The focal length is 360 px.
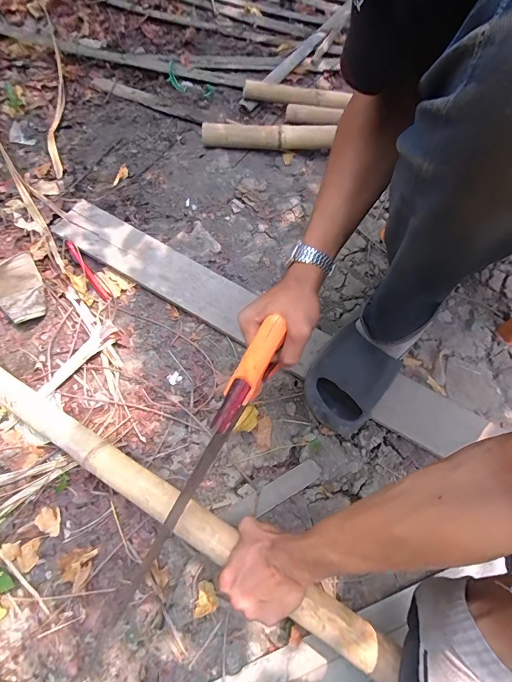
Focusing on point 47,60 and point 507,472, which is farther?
point 47,60

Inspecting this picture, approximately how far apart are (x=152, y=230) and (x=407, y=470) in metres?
0.65

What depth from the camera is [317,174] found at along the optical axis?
2.629 feet

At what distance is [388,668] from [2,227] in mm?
959

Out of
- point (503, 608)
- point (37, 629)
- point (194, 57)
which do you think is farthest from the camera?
point (194, 57)

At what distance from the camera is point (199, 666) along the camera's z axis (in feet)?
1.59

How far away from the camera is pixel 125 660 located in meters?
0.49

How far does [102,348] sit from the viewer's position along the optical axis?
639mm

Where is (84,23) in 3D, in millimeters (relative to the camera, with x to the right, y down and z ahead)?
(-469, -866, 994)

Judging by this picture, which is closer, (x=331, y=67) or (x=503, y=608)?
(x=503, y=608)

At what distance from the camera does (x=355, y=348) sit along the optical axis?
23.15 inches

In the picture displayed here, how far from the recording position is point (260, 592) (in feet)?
1.40

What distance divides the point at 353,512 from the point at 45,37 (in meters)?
1.34

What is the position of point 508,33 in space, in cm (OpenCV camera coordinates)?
(11.1, -13.5, 16.0)

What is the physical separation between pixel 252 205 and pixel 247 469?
1.728 feet

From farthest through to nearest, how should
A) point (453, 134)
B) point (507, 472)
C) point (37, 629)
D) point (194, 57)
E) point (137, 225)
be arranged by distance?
point (194, 57), point (137, 225), point (37, 629), point (507, 472), point (453, 134)

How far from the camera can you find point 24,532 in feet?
1.79

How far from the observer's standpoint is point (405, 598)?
52.1 centimetres

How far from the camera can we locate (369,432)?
0.61m

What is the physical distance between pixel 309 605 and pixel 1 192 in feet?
3.10

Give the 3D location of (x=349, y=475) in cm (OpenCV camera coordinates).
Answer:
(15.2, 21.9, 59.1)

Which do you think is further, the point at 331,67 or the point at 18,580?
the point at 331,67

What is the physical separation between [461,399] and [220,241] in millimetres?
526
